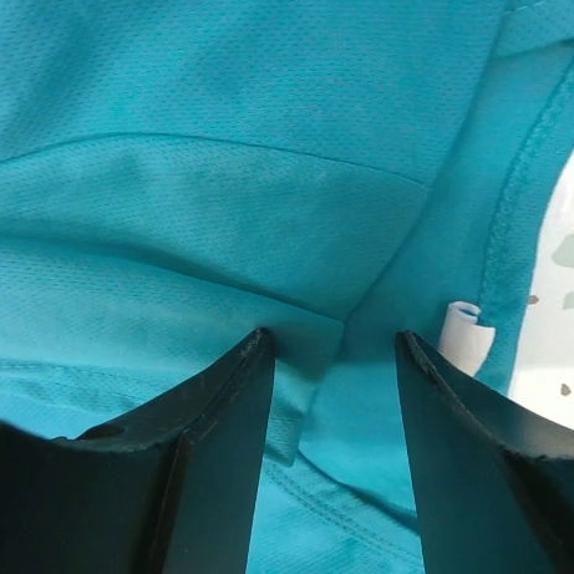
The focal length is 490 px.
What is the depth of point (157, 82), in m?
0.115
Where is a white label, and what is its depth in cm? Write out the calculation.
Position in the image: (467, 331)
Edges: (443, 326), (490, 349)
Apparent span = √((490 − 443)² + (349 − 326)²) = 52 px
Physical span ≈ 1.5 cm
Distance = focal length × physical span / apparent span = 490 × 1.5 / 52 = 14.1 cm
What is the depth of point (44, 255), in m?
0.135
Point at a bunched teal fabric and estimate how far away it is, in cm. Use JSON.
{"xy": [240, 126], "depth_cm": 11.9}
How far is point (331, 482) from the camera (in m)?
0.180
